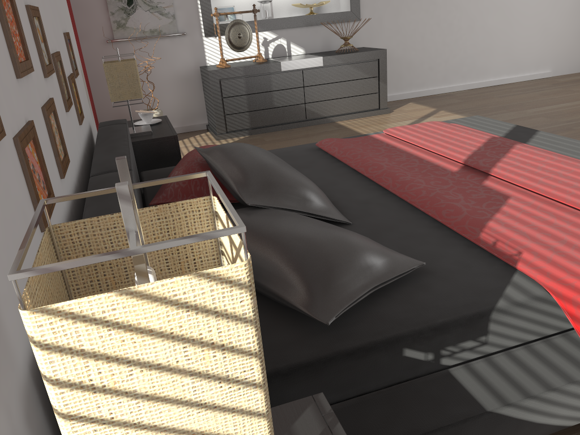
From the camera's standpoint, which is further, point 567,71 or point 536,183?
point 567,71

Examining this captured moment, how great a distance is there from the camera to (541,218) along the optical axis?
163cm

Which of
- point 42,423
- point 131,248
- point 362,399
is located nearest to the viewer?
point 131,248

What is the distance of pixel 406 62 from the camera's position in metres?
5.45

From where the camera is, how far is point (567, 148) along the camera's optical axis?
2.38 metres

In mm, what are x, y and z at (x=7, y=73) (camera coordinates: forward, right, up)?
(1034, -581, 295)

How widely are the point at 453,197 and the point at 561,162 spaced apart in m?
0.56

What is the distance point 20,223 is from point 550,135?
8.38ft

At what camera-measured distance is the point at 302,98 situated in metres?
4.64

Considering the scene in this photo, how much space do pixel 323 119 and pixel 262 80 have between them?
69 centimetres

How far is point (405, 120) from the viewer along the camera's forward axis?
4.61 metres

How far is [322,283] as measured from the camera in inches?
48.5

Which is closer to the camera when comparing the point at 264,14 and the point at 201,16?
the point at 201,16

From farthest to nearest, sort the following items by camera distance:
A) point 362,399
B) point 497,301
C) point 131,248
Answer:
point 497,301, point 362,399, point 131,248

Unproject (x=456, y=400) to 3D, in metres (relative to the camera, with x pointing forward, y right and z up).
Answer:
(1.13, 0.38, -0.41)

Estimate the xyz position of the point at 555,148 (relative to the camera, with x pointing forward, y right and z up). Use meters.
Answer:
(2.39, 1.27, 0.33)

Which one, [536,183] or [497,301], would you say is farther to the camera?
[536,183]

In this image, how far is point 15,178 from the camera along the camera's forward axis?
3.03 ft

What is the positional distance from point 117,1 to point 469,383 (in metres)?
4.38

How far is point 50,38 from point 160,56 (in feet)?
9.86

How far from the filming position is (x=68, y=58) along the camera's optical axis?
2.27 m

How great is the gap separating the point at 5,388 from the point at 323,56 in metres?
4.31

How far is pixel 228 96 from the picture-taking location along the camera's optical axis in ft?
14.5
